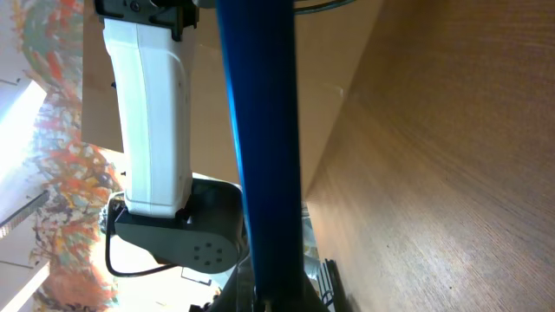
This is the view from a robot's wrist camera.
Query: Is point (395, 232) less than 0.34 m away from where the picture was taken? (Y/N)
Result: N
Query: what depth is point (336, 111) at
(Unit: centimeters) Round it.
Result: 88
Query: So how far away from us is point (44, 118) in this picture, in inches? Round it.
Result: 74
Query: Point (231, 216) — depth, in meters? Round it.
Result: 0.31
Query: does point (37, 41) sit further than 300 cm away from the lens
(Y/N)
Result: N
